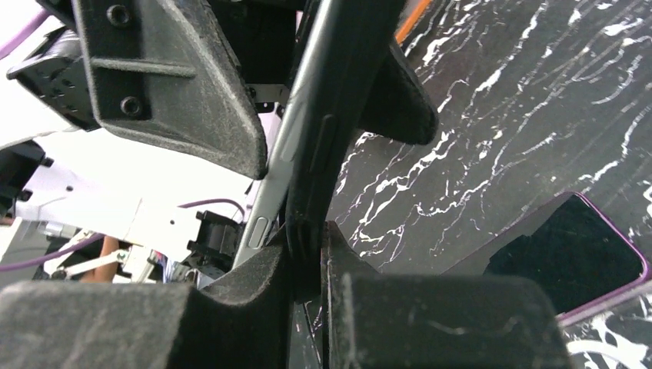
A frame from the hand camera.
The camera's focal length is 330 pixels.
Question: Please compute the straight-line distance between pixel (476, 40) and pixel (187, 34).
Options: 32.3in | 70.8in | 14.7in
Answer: 14.7in

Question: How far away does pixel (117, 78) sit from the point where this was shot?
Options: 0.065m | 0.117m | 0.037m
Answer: 0.117m

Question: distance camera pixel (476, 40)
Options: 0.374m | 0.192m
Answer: 0.374m

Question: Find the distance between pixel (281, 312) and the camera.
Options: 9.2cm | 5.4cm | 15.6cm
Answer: 9.2cm

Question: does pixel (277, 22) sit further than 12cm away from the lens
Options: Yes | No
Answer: Yes

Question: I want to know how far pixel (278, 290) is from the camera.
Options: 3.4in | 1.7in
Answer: 3.4in

